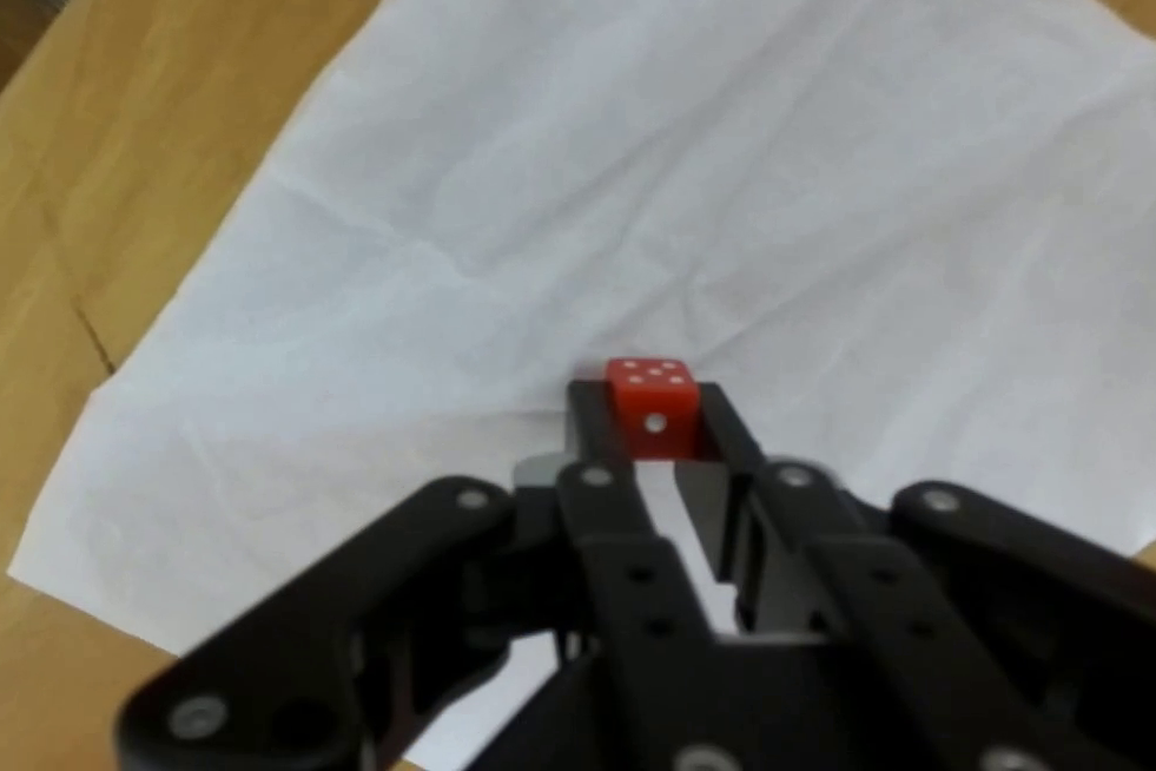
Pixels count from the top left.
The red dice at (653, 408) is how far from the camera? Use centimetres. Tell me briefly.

Around 16 cm.

